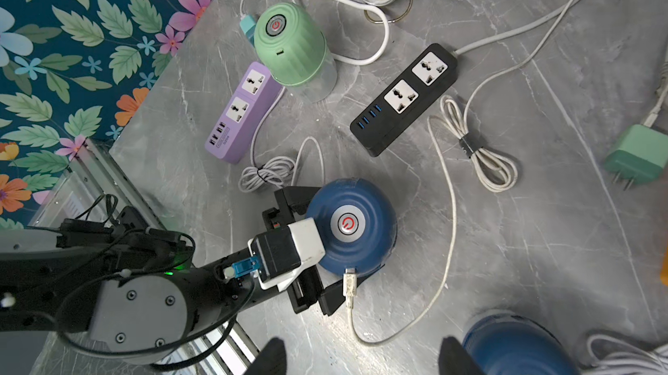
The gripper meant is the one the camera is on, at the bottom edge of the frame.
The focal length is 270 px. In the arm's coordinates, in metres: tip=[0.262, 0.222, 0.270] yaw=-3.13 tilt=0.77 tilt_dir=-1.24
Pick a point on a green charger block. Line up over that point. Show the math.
Green charger block: pixel (638, 158)
Spot straight below the gripper: (416, 298)
Offset right in the image ~ 0.231 m
Offset up in the image ~ 0.133 m
Image right, in the arm's axes = (cos(yaw), sin(yaw)) = (cos(-3.13), sin(-3.13)) = (-1.000, -0.012)
Image up, in the arm's axes = (-sin(yaw), cos(yaw)) = (0.012, -1.000)
Move = offset right * image right + offset up * image up = 0.231 * (-1.000, -0.012) + 0.133 * (0.012, -1.000) = (-0.229, -0.136) m
Target = tip + move = (0.262, 0.222) + (-0.229, -0.136) = (0.033, 0.086) m
Length of the move = sqrt((-0.229)**2 + (-0.136)**2) = 0.266 m
Lined up already (within 0.02 m)? 0.266 >= 0.02, so no
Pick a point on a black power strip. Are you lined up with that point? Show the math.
Black power strip: pixel (429, 76)
Spot straight below the gripper: (416, 298)
Offset right in the image ~ 0.033 m
Offset up in the image ~ 0.260 m
Image right, in the arm's axes = (cos(yaw), sin(yaw)) = (cos(-3.13), sin(-3.13)) = (-1.000, -0.012)
Image up, in the arm's axes = (-sin(yaw), cos(yaw)) = (0.012, -1.000)
Move = offset right * image right + offset up * image up = 0.033 * (-1.000, -0.012) + 0.260 * (0.012, -1.000) = (-0.030, -0.260) m
Target = tip + move = (0.262, 0.222) + (-0.030, -0.260) = (0.232, -0.038) m
Length of the move = sqrt((-0.030)**2 + (-0.260)**2) = 0.262 m
Lined up (within 0.02 m)? 0.262 >= 0.02, so no
